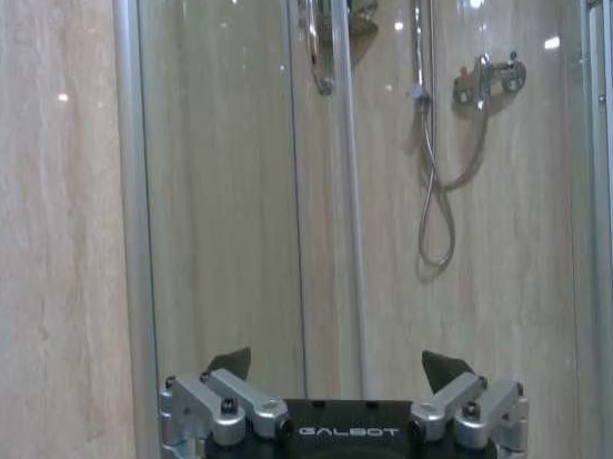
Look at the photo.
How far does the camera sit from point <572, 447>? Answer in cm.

100 cm

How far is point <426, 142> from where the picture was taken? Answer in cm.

123 cm

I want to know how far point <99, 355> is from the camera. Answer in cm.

67 cm

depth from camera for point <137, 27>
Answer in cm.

75 cm

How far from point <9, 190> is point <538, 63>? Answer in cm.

131 cm

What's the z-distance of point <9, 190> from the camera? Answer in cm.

58 cm

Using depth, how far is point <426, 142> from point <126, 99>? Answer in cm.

92 cm

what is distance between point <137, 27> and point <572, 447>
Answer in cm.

138 cm

